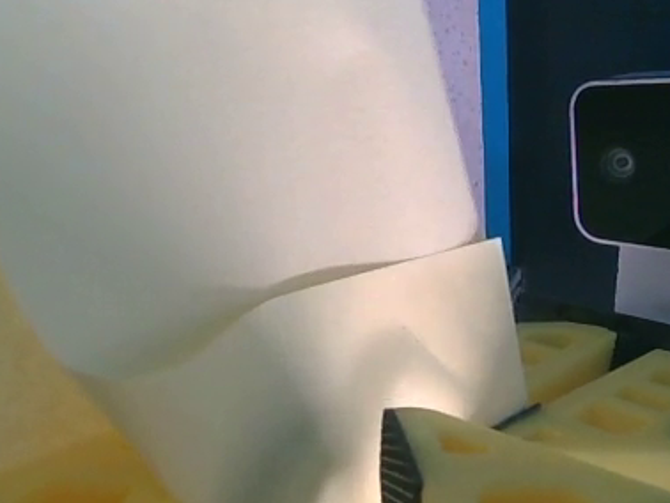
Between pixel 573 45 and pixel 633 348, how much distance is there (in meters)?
0.447

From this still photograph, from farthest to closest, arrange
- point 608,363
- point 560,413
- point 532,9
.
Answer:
point 532,9 → point 608,363 → point 560,413

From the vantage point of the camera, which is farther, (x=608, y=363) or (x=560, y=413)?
(x=608, y=363)

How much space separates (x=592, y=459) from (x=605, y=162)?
88 millimetres

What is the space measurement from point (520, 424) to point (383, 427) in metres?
0.037

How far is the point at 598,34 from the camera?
1.764 ft

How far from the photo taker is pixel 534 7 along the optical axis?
1.808 feet

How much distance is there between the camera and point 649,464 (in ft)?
0.368

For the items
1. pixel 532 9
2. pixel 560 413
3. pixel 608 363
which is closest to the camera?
pixel 560 413

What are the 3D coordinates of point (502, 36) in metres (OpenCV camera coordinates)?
(0.137, -0.176, 0.559)

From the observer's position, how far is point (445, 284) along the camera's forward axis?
0.379 ft

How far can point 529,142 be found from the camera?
59.6 cm

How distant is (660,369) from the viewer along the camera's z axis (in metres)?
0.142

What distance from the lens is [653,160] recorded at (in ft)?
0.546

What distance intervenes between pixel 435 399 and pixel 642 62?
0.503m

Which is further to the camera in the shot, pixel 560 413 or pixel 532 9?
pixel 532 9

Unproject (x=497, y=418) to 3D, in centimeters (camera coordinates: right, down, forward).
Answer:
(2.8, 2.9, 12.4)

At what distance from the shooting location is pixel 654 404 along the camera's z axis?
12.8 cm

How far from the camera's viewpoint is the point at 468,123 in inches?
19.40

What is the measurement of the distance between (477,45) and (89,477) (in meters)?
0.469

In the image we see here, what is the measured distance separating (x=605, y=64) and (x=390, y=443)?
0.528 m

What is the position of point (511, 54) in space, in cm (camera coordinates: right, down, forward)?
(14.7, -16.5, 57.3)
